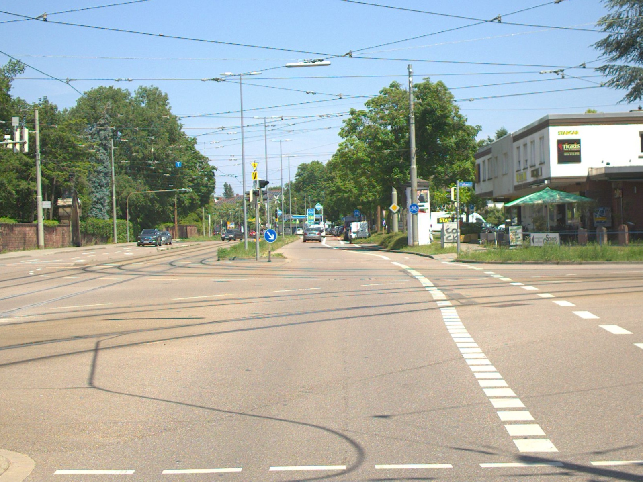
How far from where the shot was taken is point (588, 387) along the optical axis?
1247 cm

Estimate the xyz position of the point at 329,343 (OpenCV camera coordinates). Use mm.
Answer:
(105, 1293, 17524)

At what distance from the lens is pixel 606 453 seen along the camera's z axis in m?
8.97

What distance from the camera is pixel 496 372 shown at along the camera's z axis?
45.1 ft

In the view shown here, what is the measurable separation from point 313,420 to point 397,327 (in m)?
9.41

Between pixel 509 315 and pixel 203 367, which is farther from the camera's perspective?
pixel 509 315

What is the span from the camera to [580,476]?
27.1 feet

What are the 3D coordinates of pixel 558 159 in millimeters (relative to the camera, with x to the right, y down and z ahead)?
(12761, -4375, 74054)

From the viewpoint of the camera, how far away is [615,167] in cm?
6873

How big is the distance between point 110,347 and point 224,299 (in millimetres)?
11017

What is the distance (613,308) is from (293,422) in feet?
43.3

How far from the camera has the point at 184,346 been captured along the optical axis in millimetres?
17203

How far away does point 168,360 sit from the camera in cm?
1561

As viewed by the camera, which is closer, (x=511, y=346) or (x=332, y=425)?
(x=332, y=425)

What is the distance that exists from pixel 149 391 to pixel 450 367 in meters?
3.45

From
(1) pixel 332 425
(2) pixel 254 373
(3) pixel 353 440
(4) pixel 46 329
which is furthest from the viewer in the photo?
(4) pixel 46 329

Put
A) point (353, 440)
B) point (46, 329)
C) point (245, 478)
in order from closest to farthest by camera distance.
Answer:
point (245, 478) < point (353, 440) < point (46, 329)

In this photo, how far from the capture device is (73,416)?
11095mm

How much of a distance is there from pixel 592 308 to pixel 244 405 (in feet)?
41.4

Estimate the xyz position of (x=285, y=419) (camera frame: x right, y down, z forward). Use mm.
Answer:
(-281, 1382, 10713)

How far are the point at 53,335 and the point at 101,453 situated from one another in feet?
34.5

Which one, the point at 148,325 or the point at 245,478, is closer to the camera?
the point at 245,478

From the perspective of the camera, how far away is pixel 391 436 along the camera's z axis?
9.84 meters
